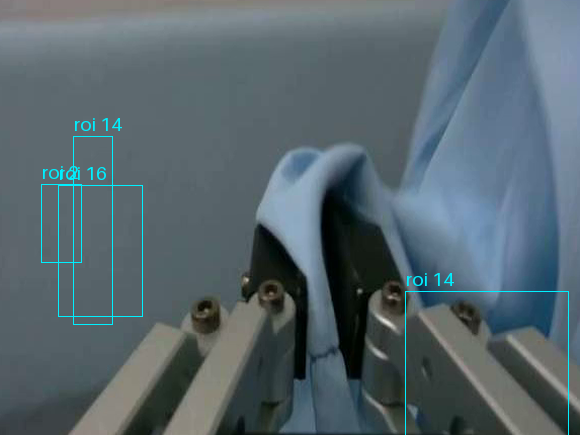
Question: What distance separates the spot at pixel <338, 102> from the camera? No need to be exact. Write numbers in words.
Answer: five hundred twenty-four millimetres

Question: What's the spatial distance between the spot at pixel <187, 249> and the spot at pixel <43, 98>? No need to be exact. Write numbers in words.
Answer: two hundred twenty-four millimetres

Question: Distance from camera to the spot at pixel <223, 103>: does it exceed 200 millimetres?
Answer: yes

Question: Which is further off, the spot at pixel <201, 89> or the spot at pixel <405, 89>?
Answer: the spot at pixel <405, 89>

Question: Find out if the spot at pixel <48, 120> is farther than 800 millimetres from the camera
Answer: no

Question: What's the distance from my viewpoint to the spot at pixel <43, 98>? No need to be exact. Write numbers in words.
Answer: three hundred eighty-four millimetres

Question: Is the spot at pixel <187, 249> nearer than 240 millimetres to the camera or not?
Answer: no

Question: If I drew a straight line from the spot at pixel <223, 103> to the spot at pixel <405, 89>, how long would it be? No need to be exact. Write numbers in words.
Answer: three hundred seven millimetres

